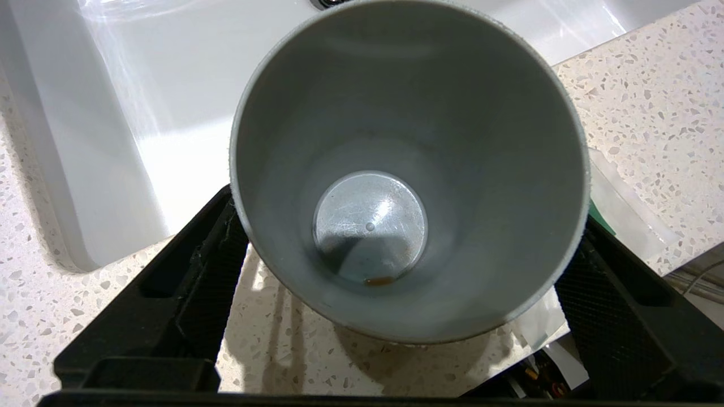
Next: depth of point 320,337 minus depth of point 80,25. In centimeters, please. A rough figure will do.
-14 centimeters

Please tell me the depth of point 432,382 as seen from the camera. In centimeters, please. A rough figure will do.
17 centimeters

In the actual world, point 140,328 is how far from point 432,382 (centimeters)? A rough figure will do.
14 centimeters

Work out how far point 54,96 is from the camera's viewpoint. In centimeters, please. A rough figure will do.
24 centimeters

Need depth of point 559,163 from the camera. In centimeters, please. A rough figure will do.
10 centimeters

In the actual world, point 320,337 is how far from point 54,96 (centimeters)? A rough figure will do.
24 centimeters

